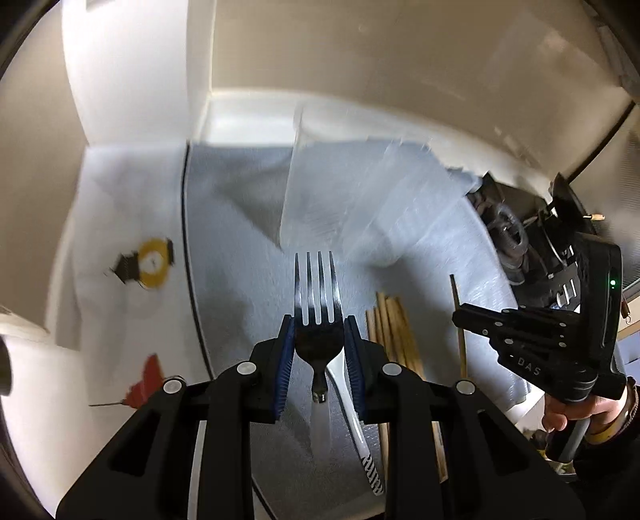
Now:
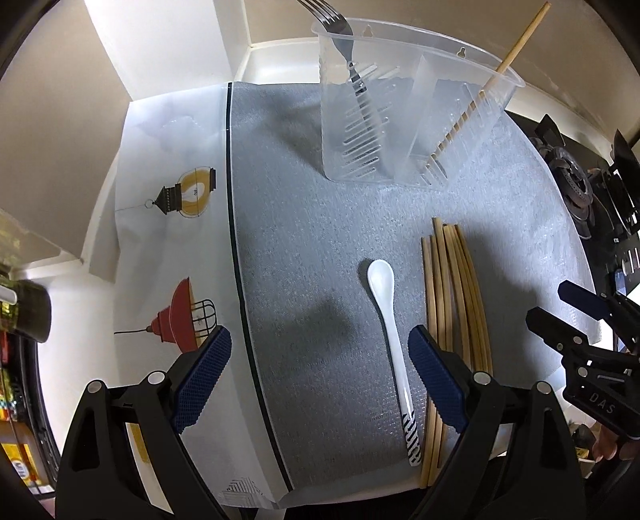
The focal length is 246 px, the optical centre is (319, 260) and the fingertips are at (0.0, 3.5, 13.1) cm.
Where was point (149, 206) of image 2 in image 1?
[107, 274]
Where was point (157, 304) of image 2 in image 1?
[127, 378]
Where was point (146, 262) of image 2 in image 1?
[109, 334]
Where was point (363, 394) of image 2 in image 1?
[325, 447]
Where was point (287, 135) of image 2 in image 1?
[242, 204]
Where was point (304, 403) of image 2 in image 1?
[277, 458]
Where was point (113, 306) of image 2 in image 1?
[83, 377]
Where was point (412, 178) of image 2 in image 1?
[361, 254]
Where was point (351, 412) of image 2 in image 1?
[317, 461]
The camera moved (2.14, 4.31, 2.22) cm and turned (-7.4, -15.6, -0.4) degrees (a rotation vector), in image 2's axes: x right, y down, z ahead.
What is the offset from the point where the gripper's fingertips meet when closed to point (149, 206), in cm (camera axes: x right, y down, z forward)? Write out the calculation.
Match in image 1: (107, 274)
Lens distortion: too large to triangulate
Estimated depth: about 21.4 cm
Right of the camera: about -18.4 cm
Down from the camera: about -5.8 cm
Offset = (right, down, depth) - fingertips = (-18.4, -5.8, 21.4) - (0.0, 3.5, 13.1) = (-18.4, -9.3, 8.3) cm
Would the fingertips close on that exact spot? no
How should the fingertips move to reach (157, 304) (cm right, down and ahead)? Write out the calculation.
Match in image 1: (127, 378)
Lens distortion: too large to triangulate
Estimated depth: about 18.9 cm
Right of the camera: about -15.0 cm
Down from the camera: about 4.1 cm
Offset = (right, down, depth) - fingertips = (-15.0, 4.1, 18.9) - (0.0, 3.5, 13.1) = (-15.0, 0.6, 5.8) cm
Would the fingertips close on that exact spot? no
